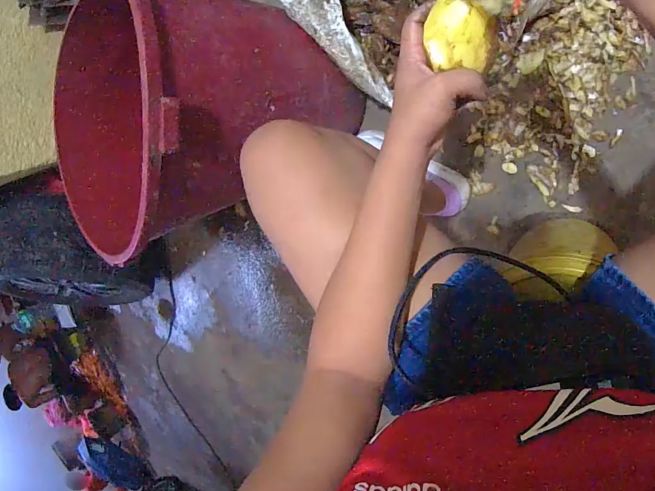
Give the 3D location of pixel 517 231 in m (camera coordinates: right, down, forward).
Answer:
(0.368, -0.027, 0.709)

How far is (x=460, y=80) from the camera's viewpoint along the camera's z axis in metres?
0.27

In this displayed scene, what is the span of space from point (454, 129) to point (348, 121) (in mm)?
208

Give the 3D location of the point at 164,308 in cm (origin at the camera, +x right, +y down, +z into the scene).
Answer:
(-68.6, 25.5, 153.2)

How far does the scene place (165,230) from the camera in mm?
1374

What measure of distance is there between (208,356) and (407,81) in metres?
1.41

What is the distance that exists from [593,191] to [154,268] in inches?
58.70

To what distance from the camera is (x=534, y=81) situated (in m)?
0.58

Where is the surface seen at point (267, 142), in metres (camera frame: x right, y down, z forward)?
(-0.064, -0.103, 0.392)

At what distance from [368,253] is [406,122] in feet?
0.36

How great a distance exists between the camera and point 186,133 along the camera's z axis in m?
1.16

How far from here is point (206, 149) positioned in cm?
114.3

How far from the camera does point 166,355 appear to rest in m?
1.69

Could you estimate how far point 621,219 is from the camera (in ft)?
1.91

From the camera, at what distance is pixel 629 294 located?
0.28 m

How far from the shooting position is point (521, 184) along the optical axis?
673mm

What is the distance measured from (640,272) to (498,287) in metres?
0.48
